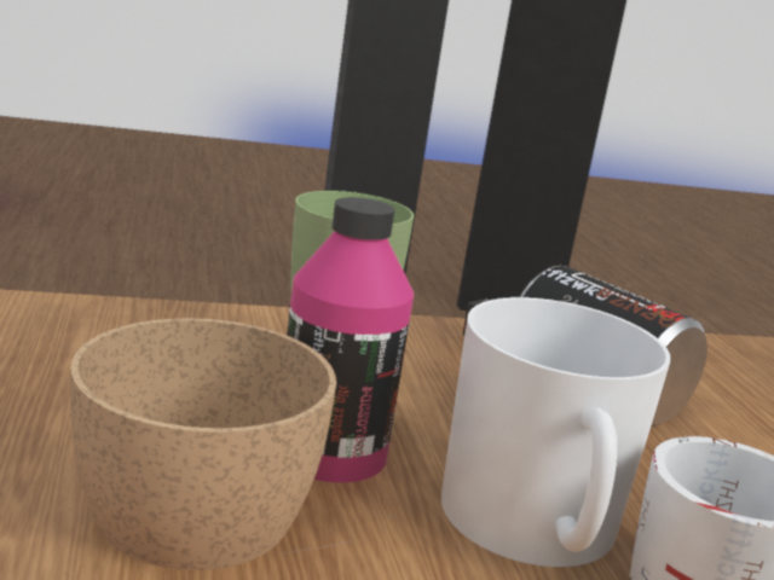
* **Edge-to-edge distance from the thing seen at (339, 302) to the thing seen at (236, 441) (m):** 0.005
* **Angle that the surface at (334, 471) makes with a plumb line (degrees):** 0
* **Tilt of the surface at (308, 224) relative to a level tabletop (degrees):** 89
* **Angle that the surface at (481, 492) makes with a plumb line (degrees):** 2
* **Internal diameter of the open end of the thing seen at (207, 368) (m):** 0.109
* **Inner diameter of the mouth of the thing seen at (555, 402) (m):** 0.093
